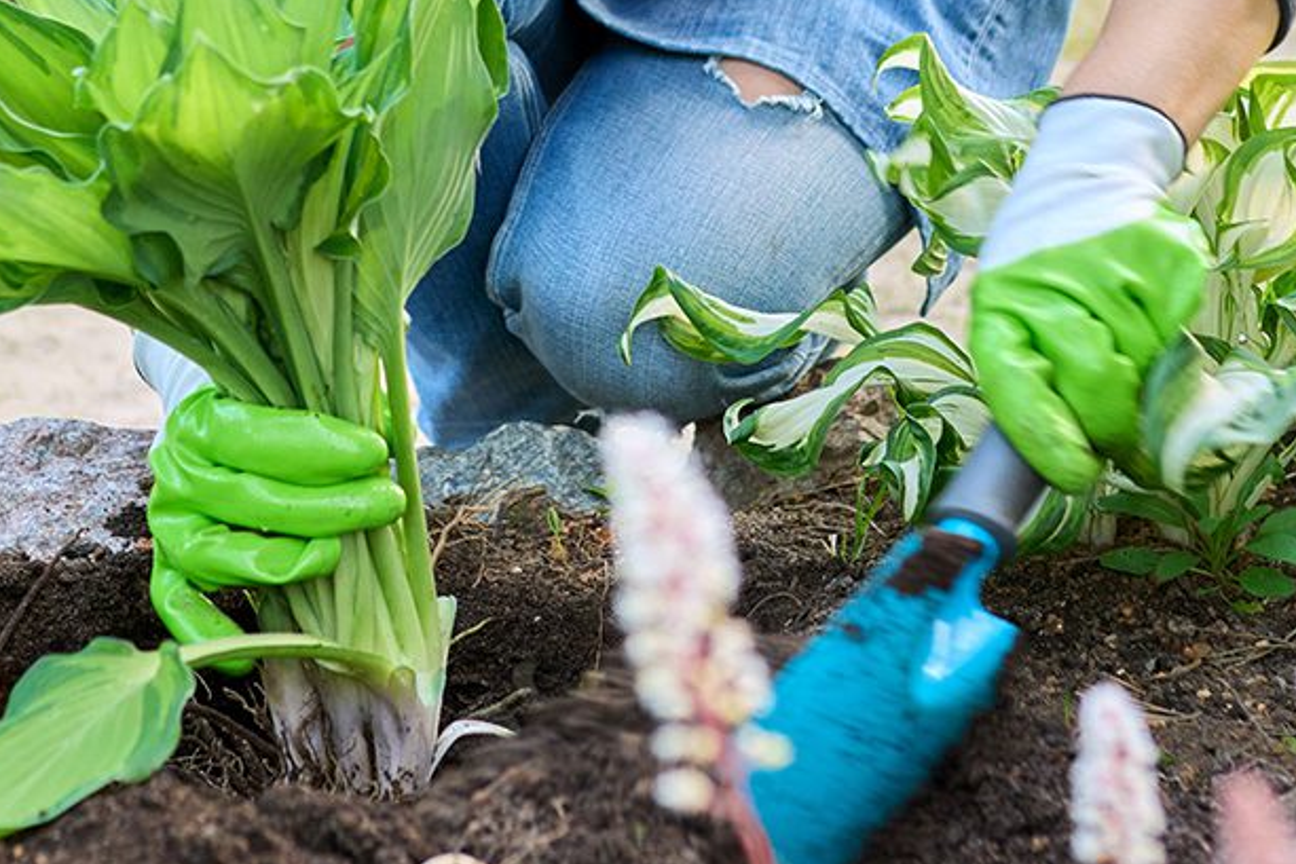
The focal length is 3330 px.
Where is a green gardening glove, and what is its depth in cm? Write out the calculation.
Position in the image: (1083, 286)
Edges: (1049, 480), (1117, 100)
Size in pixels = √((1117 − 1049)² + (480 − 100)²) = 386 px
True size ≈ 14.2 cm
Distance from the camera = focal length × true size / size in pixels = 3330 × 14.2 / 386 = 122.5 cm
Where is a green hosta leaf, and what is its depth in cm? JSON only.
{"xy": [428, 151], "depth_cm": 122.3}
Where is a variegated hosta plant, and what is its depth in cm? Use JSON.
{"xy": [195, 241], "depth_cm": 117.1}
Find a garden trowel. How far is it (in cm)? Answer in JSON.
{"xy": [895, 670], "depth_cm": 111.5}
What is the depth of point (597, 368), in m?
1.69
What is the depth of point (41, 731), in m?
1.13
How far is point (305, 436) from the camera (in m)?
1.23
